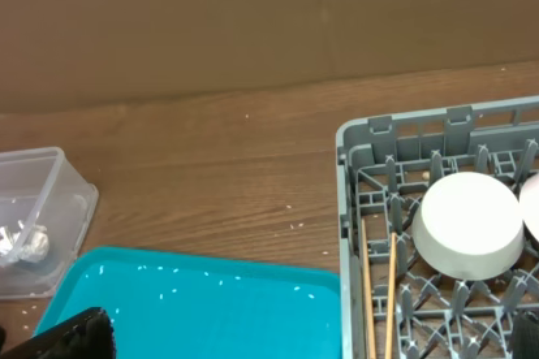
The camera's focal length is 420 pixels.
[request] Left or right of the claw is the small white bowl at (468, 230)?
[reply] Right.
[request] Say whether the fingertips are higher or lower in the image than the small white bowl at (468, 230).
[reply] Lower.
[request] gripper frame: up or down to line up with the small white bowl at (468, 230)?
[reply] Down.
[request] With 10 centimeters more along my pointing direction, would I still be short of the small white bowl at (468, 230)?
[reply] Yes.
